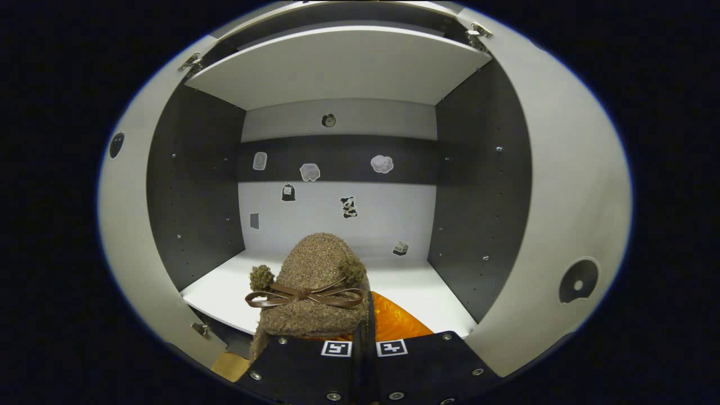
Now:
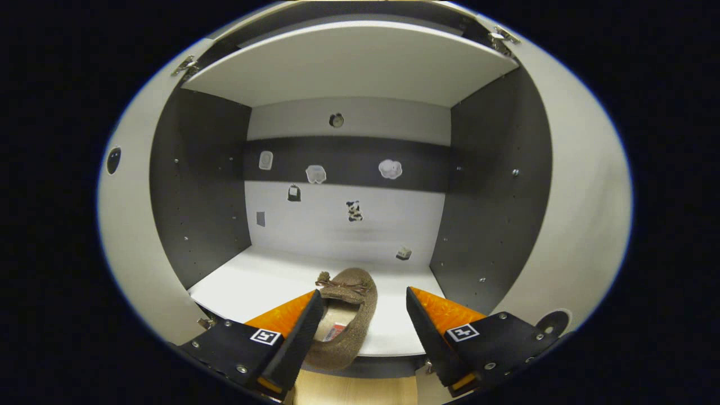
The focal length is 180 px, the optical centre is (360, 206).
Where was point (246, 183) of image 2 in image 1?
[240, 185]
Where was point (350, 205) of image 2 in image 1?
[344, 201]
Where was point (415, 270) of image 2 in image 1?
[414, 265]
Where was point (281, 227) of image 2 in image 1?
[275, 227]
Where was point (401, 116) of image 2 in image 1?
[389, 114]
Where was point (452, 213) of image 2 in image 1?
[444, 205]
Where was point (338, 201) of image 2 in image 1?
[333, 198]
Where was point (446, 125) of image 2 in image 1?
[432, 121]
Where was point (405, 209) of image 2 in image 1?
[399, 203]
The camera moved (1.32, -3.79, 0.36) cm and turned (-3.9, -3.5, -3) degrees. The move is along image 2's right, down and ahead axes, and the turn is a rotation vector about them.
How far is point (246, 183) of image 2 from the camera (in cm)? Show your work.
In image 1: (240, 185)
Lens distortion: too large to triangulate
Depth ≈ 40.0 cm
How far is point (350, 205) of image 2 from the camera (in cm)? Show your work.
In image 1: (344, 201)
Lens distortion: small
Without the rotation = (344, 201) rotated by (3.9, 3.5, 3) degrees = (356, 188)
Shift in y = 188 - 205 = -17 px
Pixels from centre = 188 - 206 = -18 px
Depth = (focal length · move down - pixels from centre · move ahead) / shift = (180 · (-3.79) - (-18) · 0.36) / (-17) = (-682.2 - (-6.48)) / (-17) = -675.72 / (-17) = 39.7 cm
